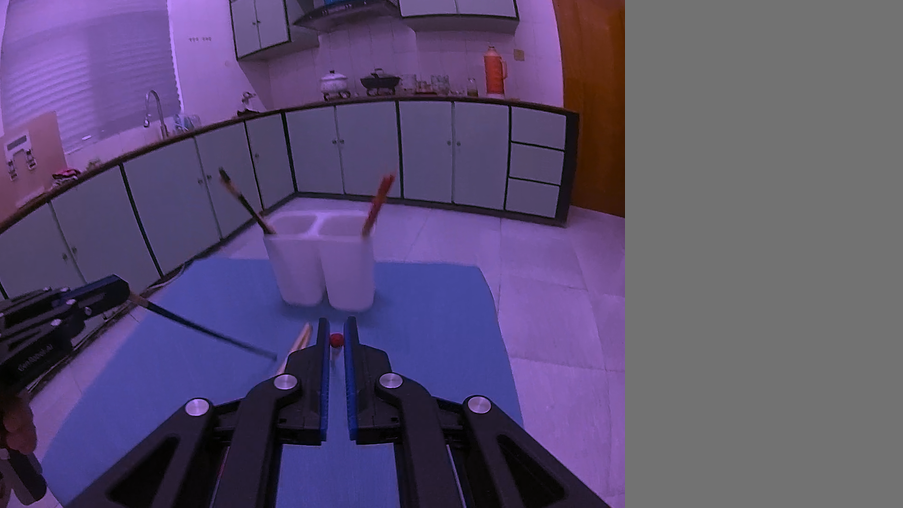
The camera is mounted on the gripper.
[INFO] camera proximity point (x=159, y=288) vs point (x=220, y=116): Point (x=159, y=288).
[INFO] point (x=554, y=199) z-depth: 1.28 m.
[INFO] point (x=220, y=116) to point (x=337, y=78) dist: 1.02 m.
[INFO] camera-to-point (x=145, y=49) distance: 1.40 m.
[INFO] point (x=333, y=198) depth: 2.24 m.
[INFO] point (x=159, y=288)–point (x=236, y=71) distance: 1.97 m.
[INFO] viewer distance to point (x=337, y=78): 1.90 m.
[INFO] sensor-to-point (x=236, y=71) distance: 2.16 m.
